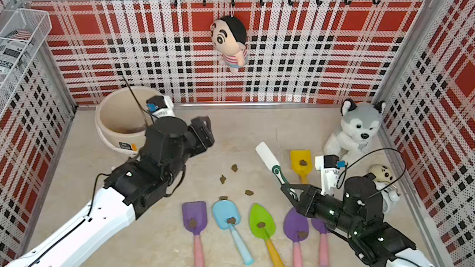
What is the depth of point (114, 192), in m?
0.511
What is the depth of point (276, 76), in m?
1.210
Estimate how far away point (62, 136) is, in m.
1.211
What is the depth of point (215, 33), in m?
0.950
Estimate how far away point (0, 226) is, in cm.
86.5
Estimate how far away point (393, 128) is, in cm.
118.9
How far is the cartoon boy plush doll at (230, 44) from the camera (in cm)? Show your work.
Real size ≈ 17.0 cm
Edges: (226, 17), (233, 72)
Apparent size = √((233 - 226)² + (72 - 17)²) = 55 px
Focal length ≈ 320 px
Distance = focal length · real size / apparent size = 320 · 17.0 / 55 = 98.9 cm
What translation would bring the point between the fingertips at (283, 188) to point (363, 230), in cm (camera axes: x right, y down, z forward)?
11.1, 5.0, -17.7
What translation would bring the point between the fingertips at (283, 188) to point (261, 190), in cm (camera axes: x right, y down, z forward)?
-2.1, 3.9, 21.5
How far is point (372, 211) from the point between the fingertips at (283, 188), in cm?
22.7
